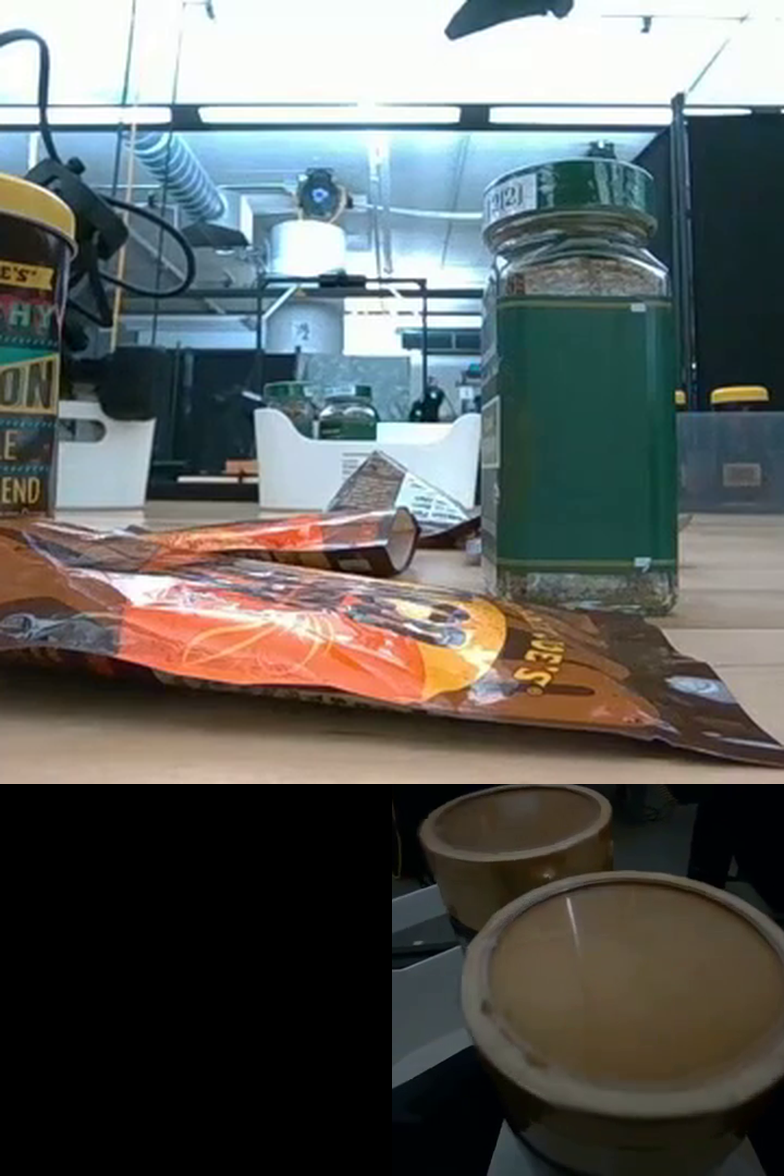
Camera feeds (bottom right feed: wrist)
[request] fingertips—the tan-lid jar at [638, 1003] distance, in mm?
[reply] 35
